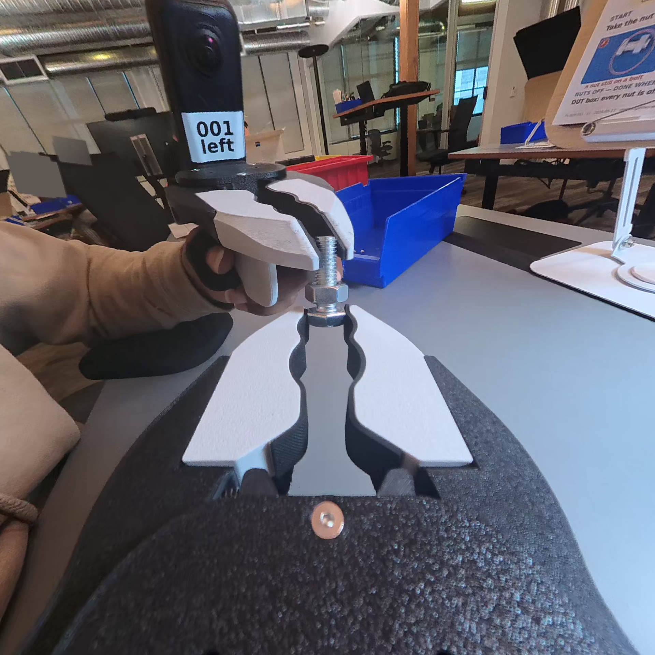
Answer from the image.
**Estimate how far point 40,27 lies from point 96,118 in the physical scene. Measure in m.**
1.41

**Point 479,472 is how far from the camera? Measure in m.**
0.06

**From the camera, how far is point 403,20? Measure in m.**
3.40

**Give me the range from the camera to point 571,485. Measure in m.**
0.17

**Please report the distance between the lens and point 313,3. Measure in m.**
4.57

**How much more distant from the viewpoint is point 96,118 than point 40,27? Measure in m.**
1.35

**I'd like the distance from the camera to point 13,635. Measure in m.**
0.15

**I'd like to know the distance between point 13,635 and point 571,485. Measure in m.**
0.32

